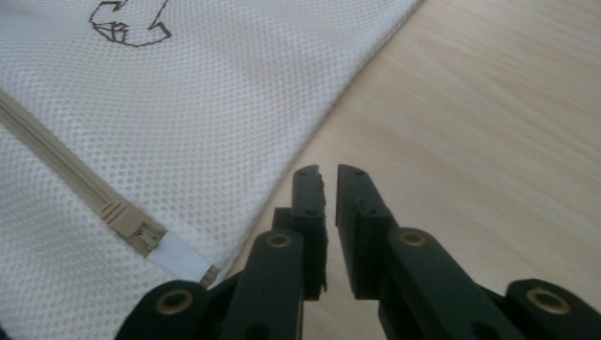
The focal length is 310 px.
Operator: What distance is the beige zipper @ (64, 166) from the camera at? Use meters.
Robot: roughly 0.155 meters
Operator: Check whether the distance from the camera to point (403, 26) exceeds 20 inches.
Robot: no
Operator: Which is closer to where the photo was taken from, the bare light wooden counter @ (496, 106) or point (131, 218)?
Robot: point (131, 218)
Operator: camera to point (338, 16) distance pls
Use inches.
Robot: roughly 7.6 inches
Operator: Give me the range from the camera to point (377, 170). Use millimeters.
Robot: roughly 163 millimeters
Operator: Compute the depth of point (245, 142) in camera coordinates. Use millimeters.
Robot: roughly 169 millimeters
